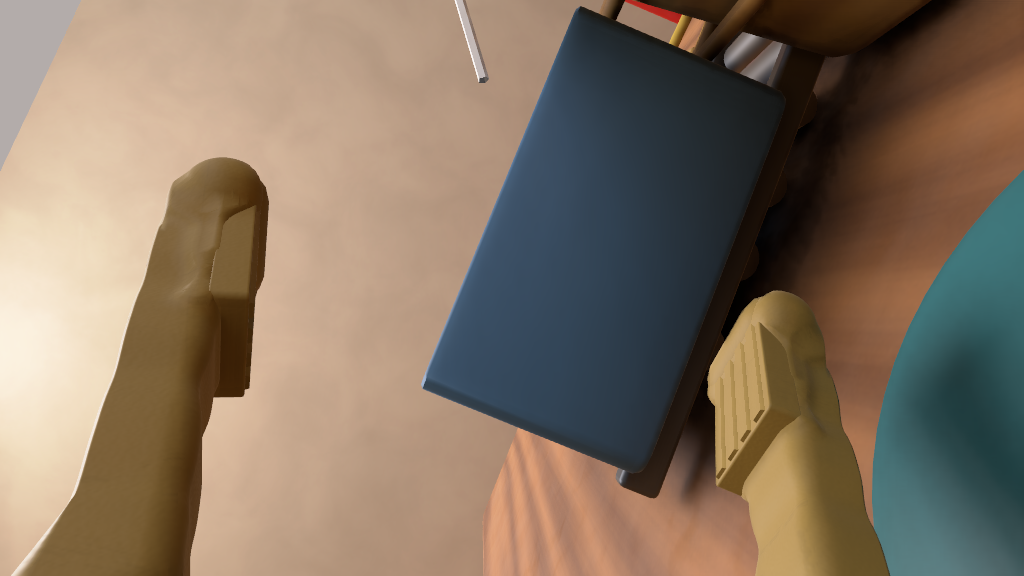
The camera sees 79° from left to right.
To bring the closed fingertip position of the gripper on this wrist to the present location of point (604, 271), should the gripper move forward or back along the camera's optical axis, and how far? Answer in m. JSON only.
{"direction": "forward", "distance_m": 0.095}

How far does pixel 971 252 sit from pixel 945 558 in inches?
2.53

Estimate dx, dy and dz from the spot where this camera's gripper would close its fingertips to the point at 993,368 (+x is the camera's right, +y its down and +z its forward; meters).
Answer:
(0.087, 0.016, -0.025)

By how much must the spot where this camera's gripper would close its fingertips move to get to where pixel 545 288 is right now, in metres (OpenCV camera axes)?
(0.013, 0.001, 0.093)

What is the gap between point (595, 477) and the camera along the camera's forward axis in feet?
1.302

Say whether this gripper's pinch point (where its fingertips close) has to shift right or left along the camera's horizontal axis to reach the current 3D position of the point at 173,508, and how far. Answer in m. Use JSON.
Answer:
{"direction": "left", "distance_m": 0.034}

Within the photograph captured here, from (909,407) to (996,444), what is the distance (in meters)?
0.028

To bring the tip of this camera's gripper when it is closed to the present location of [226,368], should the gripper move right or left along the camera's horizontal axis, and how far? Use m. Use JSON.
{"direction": "left", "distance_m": 0.045}

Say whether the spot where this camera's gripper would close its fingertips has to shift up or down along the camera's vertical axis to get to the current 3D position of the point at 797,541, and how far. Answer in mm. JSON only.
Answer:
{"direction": "down", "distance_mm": 37}

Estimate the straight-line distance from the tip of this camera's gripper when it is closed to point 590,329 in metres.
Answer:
0.100

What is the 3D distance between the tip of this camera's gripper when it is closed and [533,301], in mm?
94

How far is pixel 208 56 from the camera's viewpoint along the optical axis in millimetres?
2259

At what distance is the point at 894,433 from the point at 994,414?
0.028 meters

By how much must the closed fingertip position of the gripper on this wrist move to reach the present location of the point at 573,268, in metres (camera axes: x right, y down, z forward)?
(0.024, -0.006, 0.094)

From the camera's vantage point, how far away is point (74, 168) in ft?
7.263

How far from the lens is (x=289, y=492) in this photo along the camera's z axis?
2196 mm

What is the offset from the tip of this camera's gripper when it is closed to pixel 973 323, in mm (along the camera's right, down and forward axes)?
(91, 8, -14)

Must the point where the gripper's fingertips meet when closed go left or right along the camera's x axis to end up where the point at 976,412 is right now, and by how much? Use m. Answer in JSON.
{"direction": "right", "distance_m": 0.084}

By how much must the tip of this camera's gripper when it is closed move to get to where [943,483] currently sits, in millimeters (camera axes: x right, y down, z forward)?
(80, 37, -22)

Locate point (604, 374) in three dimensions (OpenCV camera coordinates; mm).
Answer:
(34, 32, 229)
